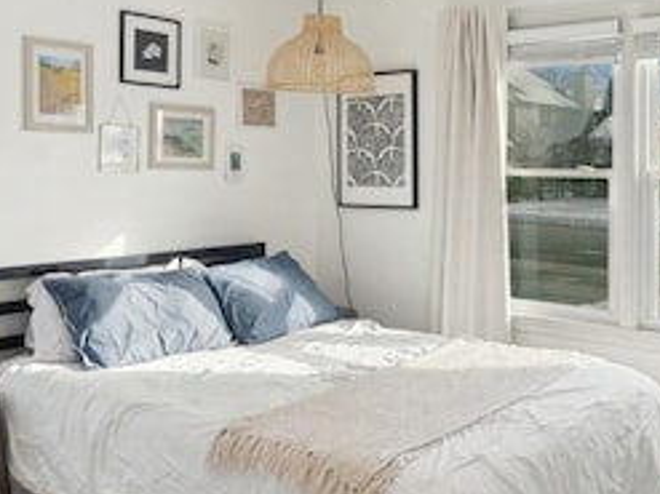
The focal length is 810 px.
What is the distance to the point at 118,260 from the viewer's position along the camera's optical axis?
3.80 meters

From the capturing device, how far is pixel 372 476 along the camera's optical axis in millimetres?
2061

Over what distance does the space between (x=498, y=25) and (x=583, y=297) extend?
54.5 inches

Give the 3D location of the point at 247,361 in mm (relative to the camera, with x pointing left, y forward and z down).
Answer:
(317, 3190, 439)

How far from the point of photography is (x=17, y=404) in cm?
307

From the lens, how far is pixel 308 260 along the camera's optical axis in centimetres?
478

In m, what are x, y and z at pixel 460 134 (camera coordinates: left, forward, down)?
(-0.66, 3.96, -0.57)

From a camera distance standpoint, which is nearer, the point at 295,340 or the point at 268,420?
the point at 268,420

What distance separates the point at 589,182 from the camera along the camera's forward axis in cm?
381

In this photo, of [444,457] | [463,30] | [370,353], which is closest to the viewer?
[444,457]

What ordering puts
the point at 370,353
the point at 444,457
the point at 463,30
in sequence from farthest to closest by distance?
the point at 463,30 > the point at 370,353 > the point at 444,457

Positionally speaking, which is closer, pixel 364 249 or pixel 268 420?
pixel 268 420

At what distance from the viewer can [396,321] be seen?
4.48 meters

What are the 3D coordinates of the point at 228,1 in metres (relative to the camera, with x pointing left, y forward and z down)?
(0.53, 4.19, -1.31)

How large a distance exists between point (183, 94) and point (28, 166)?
91 centimetres

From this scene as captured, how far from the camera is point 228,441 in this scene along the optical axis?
236cm

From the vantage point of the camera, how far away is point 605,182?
3.76 m

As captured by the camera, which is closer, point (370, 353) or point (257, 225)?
point (370, 353)

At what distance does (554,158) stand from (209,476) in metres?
2.38

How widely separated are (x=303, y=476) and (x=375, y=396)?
580 millimetres

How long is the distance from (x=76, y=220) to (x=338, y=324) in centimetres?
130

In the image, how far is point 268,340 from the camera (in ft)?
11.8

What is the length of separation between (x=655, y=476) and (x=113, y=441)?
1.82 meters
